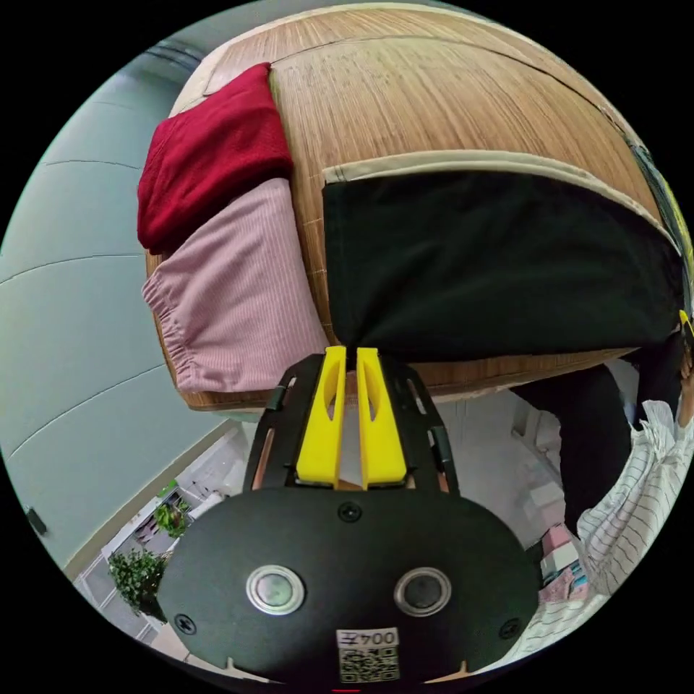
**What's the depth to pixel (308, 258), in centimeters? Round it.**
Roughly 26 centimeters.

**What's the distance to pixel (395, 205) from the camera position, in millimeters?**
Approximately 208 millimeters.

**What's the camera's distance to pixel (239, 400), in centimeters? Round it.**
Somewhere near 35 centimeters.

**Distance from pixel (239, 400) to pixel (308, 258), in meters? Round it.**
Just about 0.29 meters.

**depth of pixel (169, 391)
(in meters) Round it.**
About 0.89 meters from the camera.

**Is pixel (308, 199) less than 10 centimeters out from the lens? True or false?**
False

